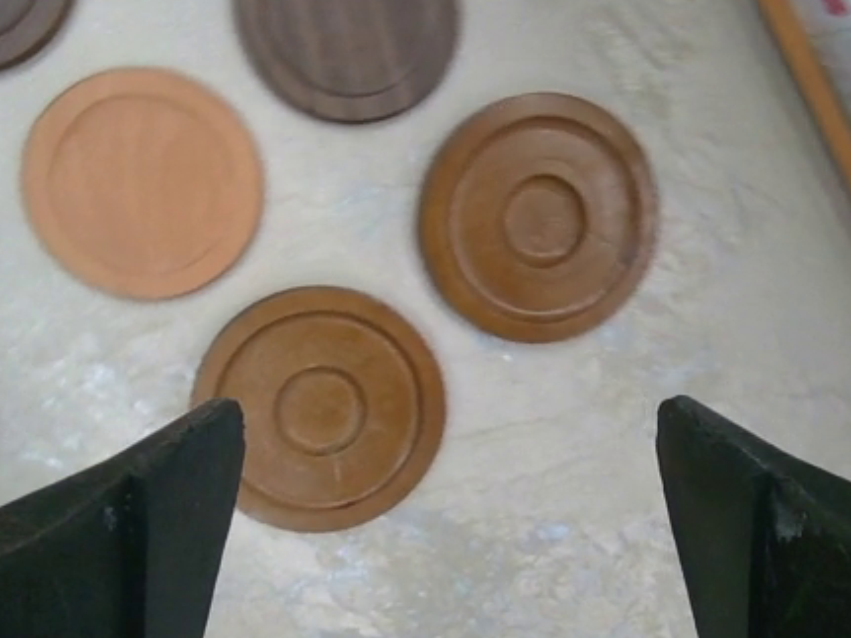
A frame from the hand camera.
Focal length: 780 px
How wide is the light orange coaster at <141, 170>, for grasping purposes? 8.9 cm
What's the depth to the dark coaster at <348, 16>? 31.0 cm
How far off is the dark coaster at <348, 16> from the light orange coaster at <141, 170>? 10.3 cm
